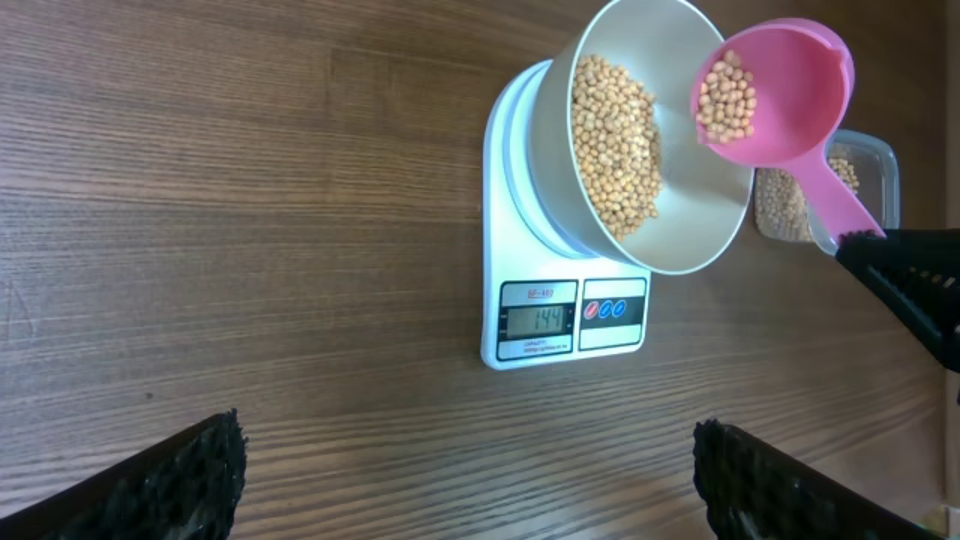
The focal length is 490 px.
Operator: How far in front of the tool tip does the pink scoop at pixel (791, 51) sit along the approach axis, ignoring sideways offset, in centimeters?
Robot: 19.0 cm
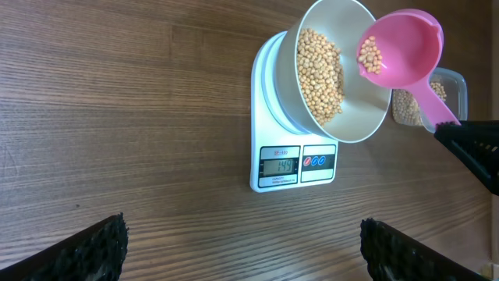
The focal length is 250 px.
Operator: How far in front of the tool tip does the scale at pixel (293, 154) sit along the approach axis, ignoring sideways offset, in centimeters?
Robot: 23.6 cm
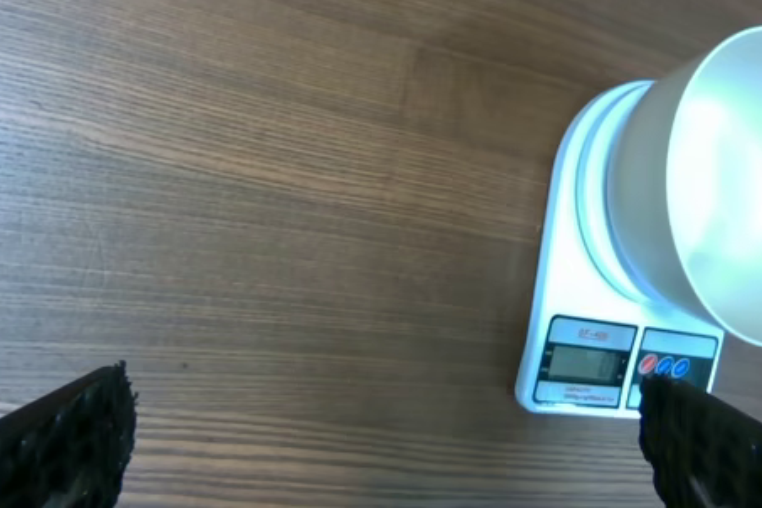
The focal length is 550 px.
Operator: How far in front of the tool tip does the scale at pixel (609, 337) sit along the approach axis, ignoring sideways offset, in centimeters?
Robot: 19.7 cm
